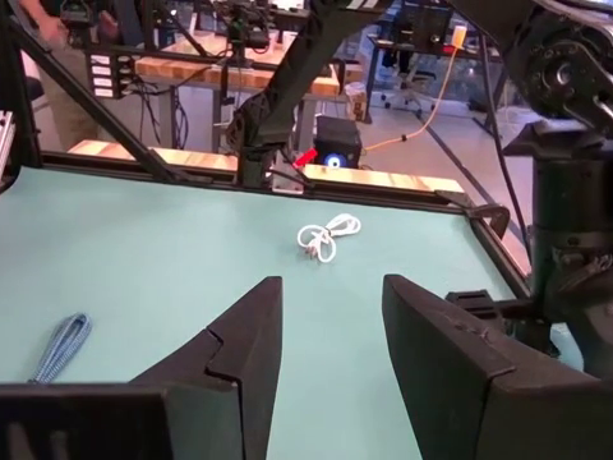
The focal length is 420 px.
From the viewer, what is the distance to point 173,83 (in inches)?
63.46

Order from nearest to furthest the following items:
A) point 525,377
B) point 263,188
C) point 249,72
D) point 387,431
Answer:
point 525,377 < point 387,431 < point 263,188 < point 249,72

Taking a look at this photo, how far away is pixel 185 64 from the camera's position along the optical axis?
1.589 m

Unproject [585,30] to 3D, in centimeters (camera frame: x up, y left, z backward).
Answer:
(11.5, -16.1, -23.8)

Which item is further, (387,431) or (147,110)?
(147,110)

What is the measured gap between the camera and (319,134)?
82.86 inches

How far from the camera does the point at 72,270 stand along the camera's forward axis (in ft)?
1.560

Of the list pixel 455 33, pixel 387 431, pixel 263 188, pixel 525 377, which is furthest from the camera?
pixel 455 33

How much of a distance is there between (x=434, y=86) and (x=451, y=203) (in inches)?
155.86

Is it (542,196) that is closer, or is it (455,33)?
(542,196)

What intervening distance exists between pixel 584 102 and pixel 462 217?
18.38 inches

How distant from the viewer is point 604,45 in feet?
0.763

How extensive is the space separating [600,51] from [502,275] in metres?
0.377

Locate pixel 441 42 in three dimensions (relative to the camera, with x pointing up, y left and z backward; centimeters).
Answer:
(159.7, -114.9, -352.3)

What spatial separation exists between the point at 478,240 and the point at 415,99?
404.5 cm

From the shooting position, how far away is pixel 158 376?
5.9cm

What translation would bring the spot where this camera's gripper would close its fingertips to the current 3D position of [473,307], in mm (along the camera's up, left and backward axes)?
(-40, -115, -201)

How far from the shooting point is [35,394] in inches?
1.31

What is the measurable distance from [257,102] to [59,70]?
0.942ft

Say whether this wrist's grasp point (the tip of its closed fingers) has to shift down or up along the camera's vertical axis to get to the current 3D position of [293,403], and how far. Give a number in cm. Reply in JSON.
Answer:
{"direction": "down", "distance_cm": 13.2}

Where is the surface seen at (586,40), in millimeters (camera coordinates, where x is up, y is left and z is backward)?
(110, -162, -238)

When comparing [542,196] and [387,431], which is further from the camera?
[387,431]

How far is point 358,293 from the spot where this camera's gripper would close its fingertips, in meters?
0.398

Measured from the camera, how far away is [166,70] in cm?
159.2

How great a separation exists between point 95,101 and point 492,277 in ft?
2.033

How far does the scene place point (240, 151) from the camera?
0.653 metres

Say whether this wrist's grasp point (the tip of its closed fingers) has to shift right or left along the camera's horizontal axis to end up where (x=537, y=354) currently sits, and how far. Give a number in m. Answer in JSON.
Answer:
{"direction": "right", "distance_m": 0.028}
